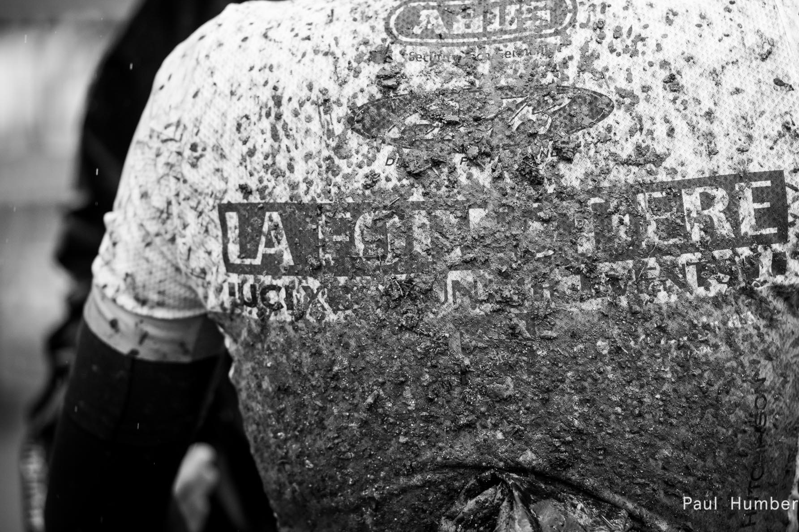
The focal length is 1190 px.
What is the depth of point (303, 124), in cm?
76.7
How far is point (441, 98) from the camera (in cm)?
74.8
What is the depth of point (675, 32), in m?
0.743
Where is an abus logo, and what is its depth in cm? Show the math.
Position in the image: (483, 18)
Opposite edges: (385, 26), (574, 11)
Apparent size = sqrt((574 - 385)^2 + (26 - 11)^2) = 190 px
Physical size: about 12.1 cm
Distance from the camera = focal length * physical size / apparent size = 1190 * 12.1 / 190 = 75.8 cm
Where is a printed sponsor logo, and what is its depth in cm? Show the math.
Position in the image: (568, 231)
Opposite edges: (224, 240), (783, 217)
Apparent size = sqrt((783 - 224)^2 + (240 - 217)^2) = 559 px
Physical size: about 34.6 cm
Distance from the camera = focal length * physical size / apparent size = 1190 * 34.6 / 559 = 73.7 cm
